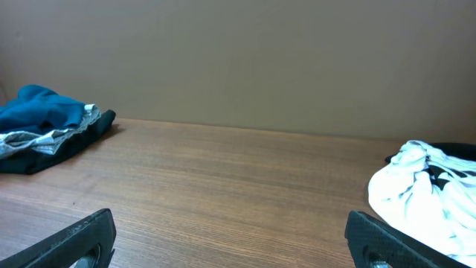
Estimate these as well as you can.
Operator: What's the horizontal offset of the white garment located at 428,212 from the tool tip in this view? I need it in cm.
Robot: 27.5 to the right
Operator: How much more must the gripper move forward for its fingers to be level with the white garment located at 428,212? I need it in cm. Digits only.
Robot: 19.4
